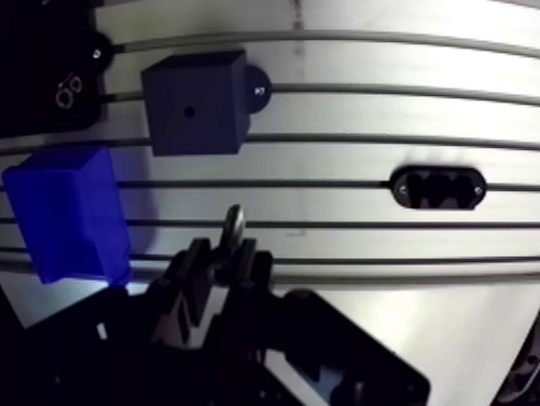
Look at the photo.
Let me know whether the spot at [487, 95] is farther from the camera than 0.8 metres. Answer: No
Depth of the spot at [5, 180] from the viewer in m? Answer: 0.364
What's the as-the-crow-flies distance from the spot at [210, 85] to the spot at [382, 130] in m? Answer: 0.171
